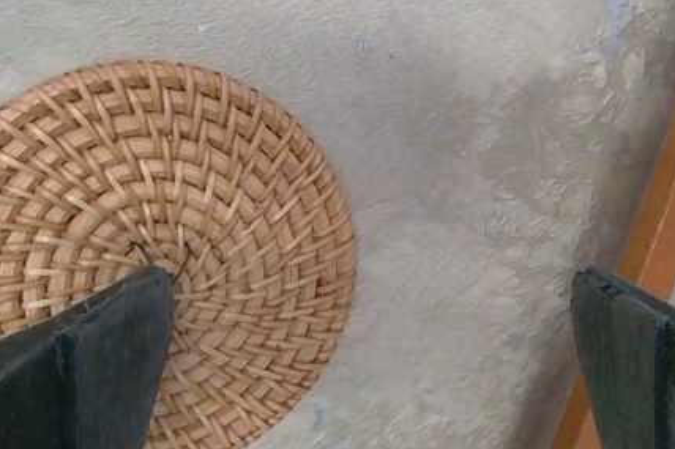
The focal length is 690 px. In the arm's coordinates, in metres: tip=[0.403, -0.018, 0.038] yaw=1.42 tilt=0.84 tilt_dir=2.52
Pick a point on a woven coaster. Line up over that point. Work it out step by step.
Woven coaster: at (144, 166)
Where the gripper would land: (321, 252)
Error right in the picture ≈ -0.042 m
Error up in the picture ≈ 0.024 m
Picture right, in the arm's axes = (cos(yaw), sin(yaw)) = (cos(1.42), sin(1.42)) = (0.150, 0.989)
Picture up, in the arm's axes = (-sin(yaw), cos(yaw)) = (-0.989, 0.150)
Move = error right * picture right + error up * picture up = -0.042 * (0.150, 0.989) + 0.024 * (-0.989, 0.150) = (-0.030, -0.038) m
Target = tip + move = (0.403, -0.018) + (-0.030, -0.038) = (0.373, -0.056) m
Distance to move = sqrt((-0.030)^2 + (-0.038)^2) = 0.048 m
Lined up before the move (within 0.02 m)? 0.048 >= 0.02, so no
